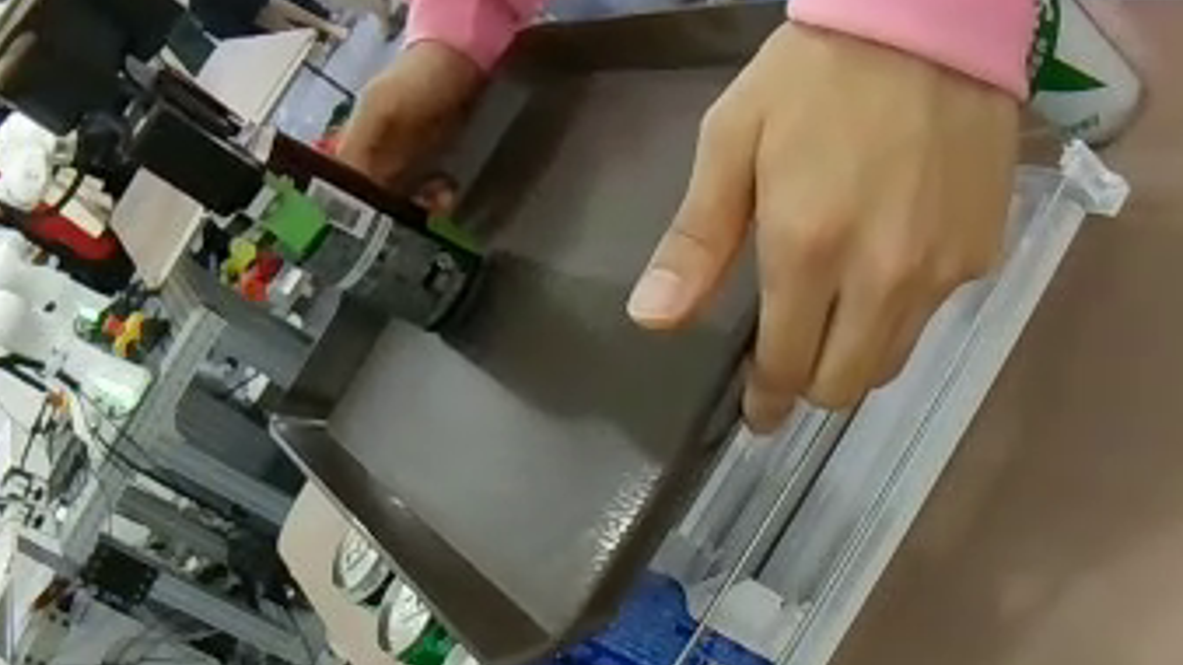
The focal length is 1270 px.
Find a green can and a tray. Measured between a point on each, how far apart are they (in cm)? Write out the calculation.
Green can: pixel (407, 631), depth ≈ 58.8 cm
Tray: pixel (526, 449), depth ≈ 57.3 cm
Difference across the image ≈ 10.3 cm
Depth difference = 58.8 - 57.3 = 1.5 cm
Straight-line distance = sqrt(difference across the image^2 + depth difference^2) = sqrt(10.3^2 + 1.5^2) = 10.4 cm
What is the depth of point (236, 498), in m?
2.842
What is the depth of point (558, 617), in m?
0.493
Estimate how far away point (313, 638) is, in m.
2.897
